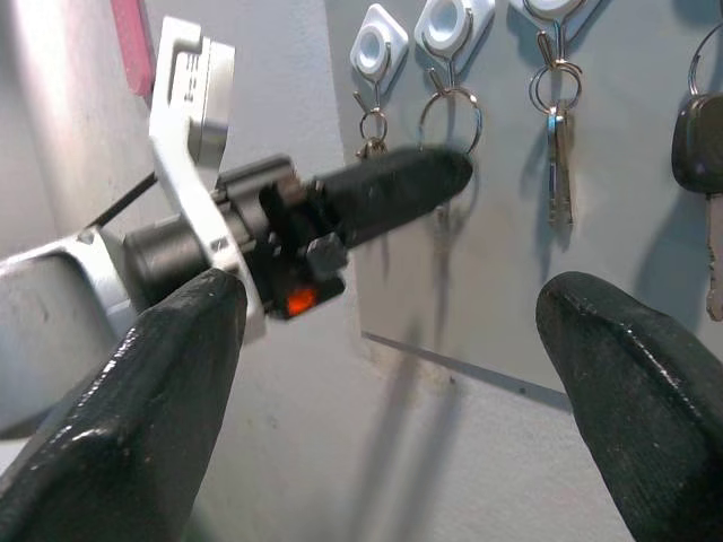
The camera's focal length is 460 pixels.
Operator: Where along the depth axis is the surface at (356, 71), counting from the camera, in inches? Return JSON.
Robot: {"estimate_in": 12.1}
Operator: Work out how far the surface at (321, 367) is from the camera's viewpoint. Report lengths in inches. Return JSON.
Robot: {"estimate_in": 17.3}
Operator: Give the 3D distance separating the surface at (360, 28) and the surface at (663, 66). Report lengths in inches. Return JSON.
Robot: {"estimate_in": 6.9}
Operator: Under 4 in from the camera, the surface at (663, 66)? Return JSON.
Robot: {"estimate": false}
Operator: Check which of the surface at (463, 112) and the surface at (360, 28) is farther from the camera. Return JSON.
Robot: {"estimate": "surface at (360, 28)"}
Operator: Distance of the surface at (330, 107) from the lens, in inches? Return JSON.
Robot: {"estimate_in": 13.4}
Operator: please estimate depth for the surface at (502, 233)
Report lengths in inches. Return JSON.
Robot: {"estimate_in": 9.5}
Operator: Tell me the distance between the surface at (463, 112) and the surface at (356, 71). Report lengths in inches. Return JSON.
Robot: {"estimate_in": 3.9}
